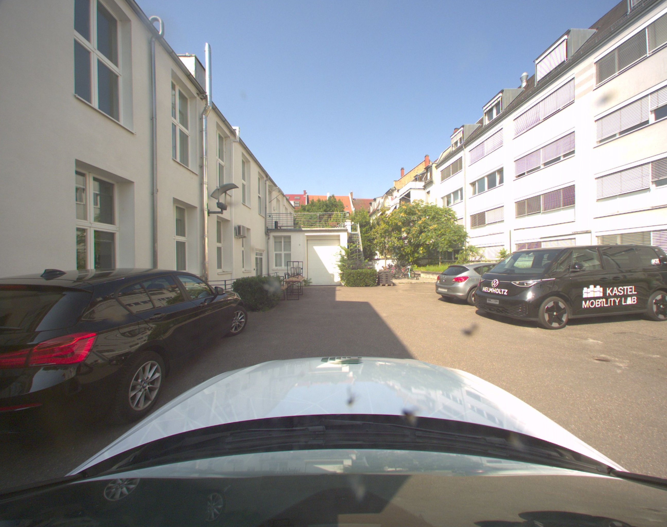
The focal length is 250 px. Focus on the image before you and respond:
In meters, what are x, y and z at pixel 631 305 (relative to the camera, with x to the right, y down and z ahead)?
(6.97, 1.03, 5.94)

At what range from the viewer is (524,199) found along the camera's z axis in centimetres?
1797

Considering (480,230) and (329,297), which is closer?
(329,297)

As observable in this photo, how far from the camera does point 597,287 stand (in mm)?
5781

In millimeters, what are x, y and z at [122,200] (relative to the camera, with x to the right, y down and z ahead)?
(-5357, -1509, 6197)

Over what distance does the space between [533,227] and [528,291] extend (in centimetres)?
1498

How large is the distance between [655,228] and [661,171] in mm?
2534

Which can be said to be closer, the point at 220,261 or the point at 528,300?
the point at 528,300

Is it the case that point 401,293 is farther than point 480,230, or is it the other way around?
point 480,230

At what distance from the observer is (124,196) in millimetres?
6181

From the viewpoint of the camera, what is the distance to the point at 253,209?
15120 mm

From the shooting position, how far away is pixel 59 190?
449cm

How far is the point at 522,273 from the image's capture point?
610cm

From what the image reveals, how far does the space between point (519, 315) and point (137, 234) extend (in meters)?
9.37

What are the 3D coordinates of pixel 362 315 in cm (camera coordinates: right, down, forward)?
(70, 148, 701)

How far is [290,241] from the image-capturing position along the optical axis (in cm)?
1844

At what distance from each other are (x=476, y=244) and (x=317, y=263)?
1512 cm

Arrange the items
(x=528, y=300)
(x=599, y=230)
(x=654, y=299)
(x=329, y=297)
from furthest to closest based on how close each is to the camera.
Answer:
(x=599, y=230), (x=329, y=297), (x=654, y=299), (x=528, y=300)

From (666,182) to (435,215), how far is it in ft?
44.7

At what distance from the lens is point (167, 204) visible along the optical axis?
24.3 ft

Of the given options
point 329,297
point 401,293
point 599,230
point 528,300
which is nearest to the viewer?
point 528,300

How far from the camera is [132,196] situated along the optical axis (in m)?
6.22

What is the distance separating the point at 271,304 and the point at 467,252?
1872 centimetres
